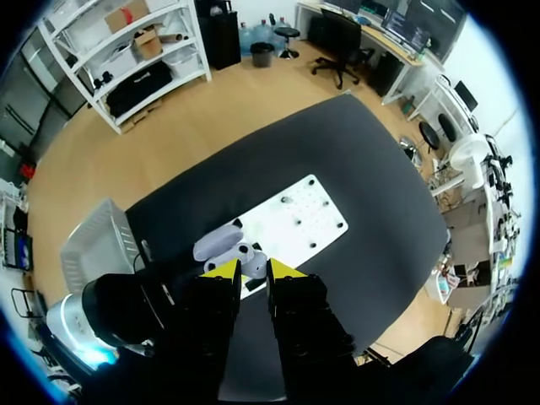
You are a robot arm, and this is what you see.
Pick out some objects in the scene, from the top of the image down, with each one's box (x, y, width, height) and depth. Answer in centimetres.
- black trash can: [251, 42, 23, 26], 146.5 cm
- white plastic basket: [163, 46, 37, 32], 124.8 cm
- black bag: [106, 61, 66, 57], 123.2 cm
- white metal shelf: [115, 69, 90, 57], 140.4 cm
- white pegboard: [238, 175, 110, 124], 38.1 cm
- grey plastic part: [193, 224, 50, 38], 14.5 cm

